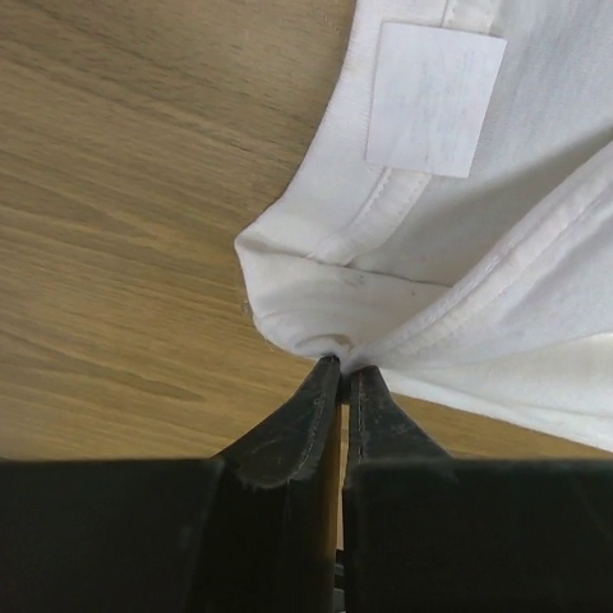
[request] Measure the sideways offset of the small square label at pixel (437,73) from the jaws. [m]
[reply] Roughly 0.021 meters to the right for the small square label at pixel (437,73).
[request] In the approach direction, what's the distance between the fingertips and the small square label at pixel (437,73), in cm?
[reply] About 3.1 centimeters, forward only.
